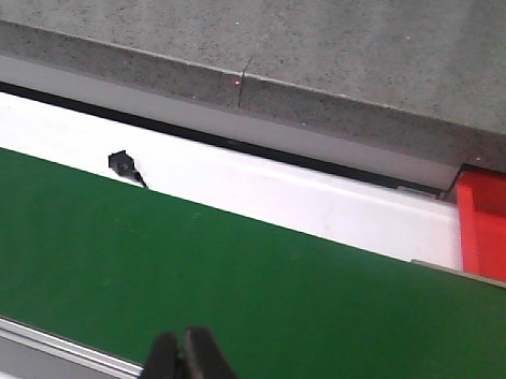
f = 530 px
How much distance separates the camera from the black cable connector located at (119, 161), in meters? 0.545m
